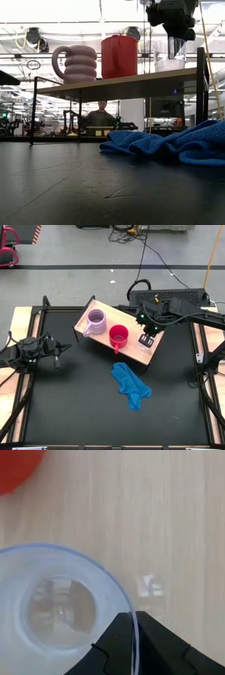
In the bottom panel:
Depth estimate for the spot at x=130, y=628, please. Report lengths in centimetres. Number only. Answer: 8.7
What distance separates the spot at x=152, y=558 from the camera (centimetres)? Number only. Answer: 17.5
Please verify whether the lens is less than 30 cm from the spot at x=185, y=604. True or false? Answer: True
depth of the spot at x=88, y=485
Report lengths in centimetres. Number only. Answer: 17.2
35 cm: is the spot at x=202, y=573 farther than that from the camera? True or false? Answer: False
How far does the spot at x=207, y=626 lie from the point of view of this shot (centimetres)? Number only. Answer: 17.7
